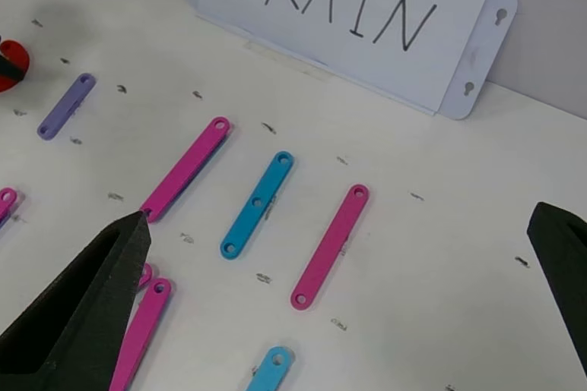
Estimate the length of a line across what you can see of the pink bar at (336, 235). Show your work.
Actual size ≈ 13.0 cm
Opposite edges: (296, 308), (364, 186)
Size in the image = √((364 - 296)² + (308 - 186)²) = 140 px
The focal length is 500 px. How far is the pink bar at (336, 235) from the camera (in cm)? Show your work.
Distance from the camera = focal length × actual size / size in the image = 500 × 13.0 / 140 = 46.4 cm
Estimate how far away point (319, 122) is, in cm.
49.4
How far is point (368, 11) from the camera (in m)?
0.465
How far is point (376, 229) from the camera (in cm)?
44.5
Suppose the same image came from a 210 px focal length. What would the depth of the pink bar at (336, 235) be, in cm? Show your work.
Distance from the camera = focal length × actual size / size in the image = 210 × 13.0 / 140 = 19.5 cm
